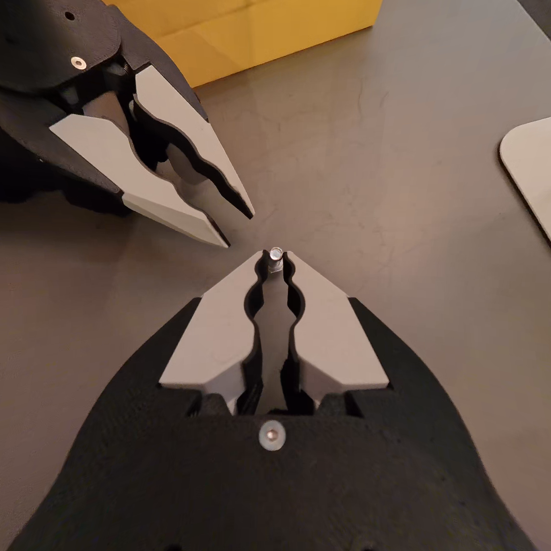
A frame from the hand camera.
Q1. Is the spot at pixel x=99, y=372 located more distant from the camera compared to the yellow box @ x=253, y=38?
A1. no

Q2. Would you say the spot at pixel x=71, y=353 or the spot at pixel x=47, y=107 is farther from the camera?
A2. the spot at pixel x=71, y=353

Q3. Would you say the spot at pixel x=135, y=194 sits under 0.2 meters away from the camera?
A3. yes

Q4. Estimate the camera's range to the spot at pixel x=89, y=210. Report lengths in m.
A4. around 0.220 meters

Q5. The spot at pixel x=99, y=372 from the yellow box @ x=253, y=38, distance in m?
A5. around 0.327 meters

